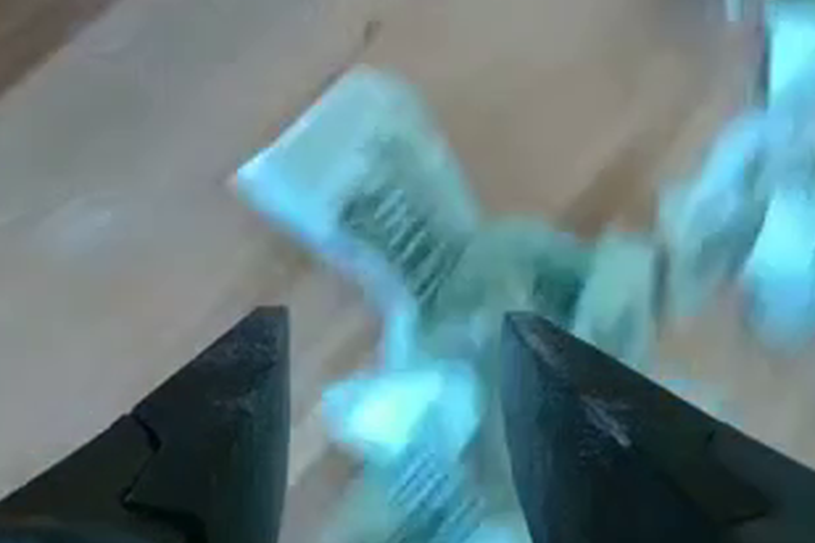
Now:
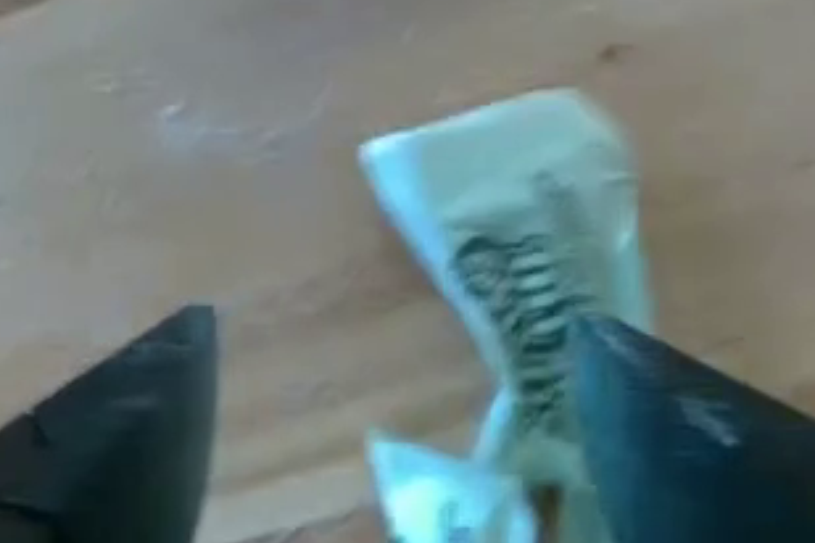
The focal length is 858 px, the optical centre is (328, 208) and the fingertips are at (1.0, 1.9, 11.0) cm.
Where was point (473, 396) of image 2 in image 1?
[372, 328]
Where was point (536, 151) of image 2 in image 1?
[362, 121]
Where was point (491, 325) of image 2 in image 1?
[382, 261]
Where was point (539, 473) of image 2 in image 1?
[451, 349]
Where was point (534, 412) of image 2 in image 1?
[425, 310]
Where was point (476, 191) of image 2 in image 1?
[335, 170]
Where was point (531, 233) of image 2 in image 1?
[379, 185]
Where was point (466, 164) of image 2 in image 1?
[321, 153]
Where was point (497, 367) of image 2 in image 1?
[387, 295]
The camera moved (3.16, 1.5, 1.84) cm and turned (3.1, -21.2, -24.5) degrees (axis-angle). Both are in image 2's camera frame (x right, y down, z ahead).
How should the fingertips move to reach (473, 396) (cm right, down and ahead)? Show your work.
Same point in image 1: (372, 328)
Lens distortion: small
With the camera's turn undone = (372, 328) rotated by (-3.1, 21.2, 24.5) degrees = (632, 466)
Parallax in x = 632 - 473 = 159 px
Pixels from centre = 632 - 328 = 304 px
Depth = (focal length * move right - pixels from centre * move ahead) / parallax = (858 * 3.16 - 304 * 1.84) / 159 = (2711.28 - 559.36) / 159 = 2151.92 / 159 = 13.5 cm
Right of the camera = (x - centre x) * depth / focal length = (473 - 328) * 13.5 / 858 = 2.3 cm
Down from the camera = (y - centre y) * depth / focal length = (396 - 208) * 13.5 / 858 = 3.0 cm
Offset = (right, down, depth) - fingertips = (2.3, 3.0, 13.5) - (1.0, 1.9, 11.0) = (1.3, 1.1, 2.5) cm
Between the fingers? no
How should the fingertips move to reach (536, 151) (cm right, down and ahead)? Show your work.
Same point in image 1: (362, 121)
Lens distortion: small
With the camera's turn undone = (362, 121) rotated by (-3.1, 21.2, 24.5) degrees = (717, 256)
Parallax in x = 717 - 536 = 181 px
Pixels from centre = 717 - 328 = 389 px
Depth = (focal length * move right - pixels from centre * move ahead) / parallax = (858 * 3.16 - 389 * 1.84) / 181 = (2711.28 - 715.76) / 181 = 1995.52 / 181 = 11.0 cm
Right of the camera = (x - centre x) * depth / focal length = (536 - 328) * 11.0 / 858 = 2.7 cm
Down from the camera = (y - centre y) * depth / focal length = (151 - 208) * 11.0 / 858 = -0.7 cm
Offset = (right, down, depth) - fingertips = (2.7, -0.7, 11.0) - (1.0, 1.9, 11.0) = (1.7, -2.6, 0.0) cm
Between the fingers? no
